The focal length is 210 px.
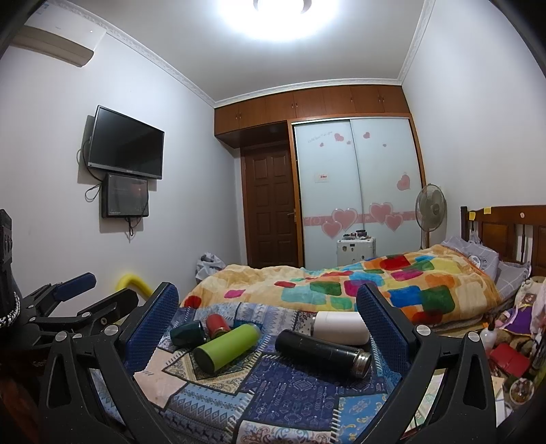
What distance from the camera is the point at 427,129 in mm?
1537

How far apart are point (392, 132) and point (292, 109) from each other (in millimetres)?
1233

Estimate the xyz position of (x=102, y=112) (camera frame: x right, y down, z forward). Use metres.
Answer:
(-1.085, -0.752, 0.913)

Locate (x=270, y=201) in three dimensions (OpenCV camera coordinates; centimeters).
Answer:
(5.5, -36.1, 306.9)

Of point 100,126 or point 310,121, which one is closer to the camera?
point 100,126

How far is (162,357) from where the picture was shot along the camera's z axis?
1.297 feet

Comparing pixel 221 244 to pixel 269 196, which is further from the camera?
pixel 269 196

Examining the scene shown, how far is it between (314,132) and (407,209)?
4.494ft

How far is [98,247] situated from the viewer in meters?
1.026

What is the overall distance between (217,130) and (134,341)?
2905 mm

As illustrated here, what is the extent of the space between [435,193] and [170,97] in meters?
2.690

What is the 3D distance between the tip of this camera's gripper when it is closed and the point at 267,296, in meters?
0.722

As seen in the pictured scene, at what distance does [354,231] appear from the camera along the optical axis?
2163 millimetres

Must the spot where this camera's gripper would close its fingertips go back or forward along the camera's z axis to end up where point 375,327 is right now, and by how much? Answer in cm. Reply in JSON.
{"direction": "back", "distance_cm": 4.1}

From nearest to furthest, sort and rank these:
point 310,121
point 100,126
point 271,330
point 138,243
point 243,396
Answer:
point 243,396
point 271,330
point 100,126
point 138,243
point 310,121

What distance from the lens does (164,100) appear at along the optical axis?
160.7 centimetres

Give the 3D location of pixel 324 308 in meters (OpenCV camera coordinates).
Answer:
(0.213, 0.305, 0.725)

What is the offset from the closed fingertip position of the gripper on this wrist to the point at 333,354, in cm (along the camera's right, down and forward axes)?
(12.2, 19.8, 19.3)

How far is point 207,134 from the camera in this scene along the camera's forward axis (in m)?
2.428

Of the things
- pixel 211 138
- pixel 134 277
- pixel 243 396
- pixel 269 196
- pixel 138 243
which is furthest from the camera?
pixel 269 196

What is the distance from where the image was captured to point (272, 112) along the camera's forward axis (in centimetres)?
234.2

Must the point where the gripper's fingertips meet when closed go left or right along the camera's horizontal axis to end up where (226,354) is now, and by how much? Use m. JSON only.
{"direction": "left", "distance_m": 0.086}

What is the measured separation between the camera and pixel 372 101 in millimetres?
1972

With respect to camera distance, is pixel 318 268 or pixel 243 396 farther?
pixel 318 268

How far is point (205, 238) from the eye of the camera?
2303mm

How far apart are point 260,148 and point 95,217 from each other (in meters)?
2.561

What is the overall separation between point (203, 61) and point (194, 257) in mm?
2056
